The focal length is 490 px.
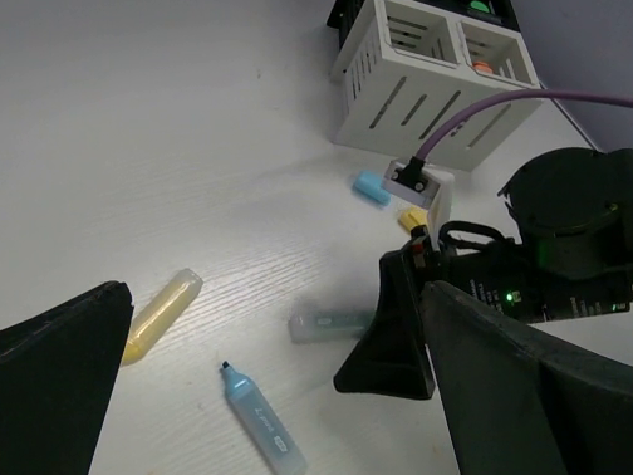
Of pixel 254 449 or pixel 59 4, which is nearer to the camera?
pixel 254 449

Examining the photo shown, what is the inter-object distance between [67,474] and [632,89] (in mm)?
855

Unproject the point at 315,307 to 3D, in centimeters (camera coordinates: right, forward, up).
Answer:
(-0.1, 45.2, -6.4)

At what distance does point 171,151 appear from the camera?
478 mm

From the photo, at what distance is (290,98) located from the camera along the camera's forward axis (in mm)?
574

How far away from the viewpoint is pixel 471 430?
0.113 m

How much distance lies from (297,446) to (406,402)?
11.0 centimetres

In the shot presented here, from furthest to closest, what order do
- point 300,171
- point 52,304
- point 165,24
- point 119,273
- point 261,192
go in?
point 165,24, point 300,171, point 261,192, point 119,273, point 52,304

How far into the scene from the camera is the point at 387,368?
35.1 centimetres

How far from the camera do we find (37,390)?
96 millimetres

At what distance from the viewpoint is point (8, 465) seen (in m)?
0.086

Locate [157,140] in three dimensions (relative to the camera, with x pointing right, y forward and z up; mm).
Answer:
(-157, 479, 96)

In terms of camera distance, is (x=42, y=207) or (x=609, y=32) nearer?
(x=42, y=207)

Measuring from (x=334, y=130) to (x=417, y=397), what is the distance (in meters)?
0.336

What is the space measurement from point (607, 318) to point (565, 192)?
0.384 m

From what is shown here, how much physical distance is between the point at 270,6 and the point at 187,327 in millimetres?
453

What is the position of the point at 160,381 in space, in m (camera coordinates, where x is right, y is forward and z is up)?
(-0.121, 0.372, -0.111)

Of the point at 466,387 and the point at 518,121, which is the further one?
the point at 518,121

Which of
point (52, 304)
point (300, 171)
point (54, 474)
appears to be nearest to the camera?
point (54, 474)

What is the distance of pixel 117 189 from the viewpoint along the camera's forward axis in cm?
43.8

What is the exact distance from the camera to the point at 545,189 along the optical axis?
0.279 metres

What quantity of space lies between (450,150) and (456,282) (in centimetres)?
29.7

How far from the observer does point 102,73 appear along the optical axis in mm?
495
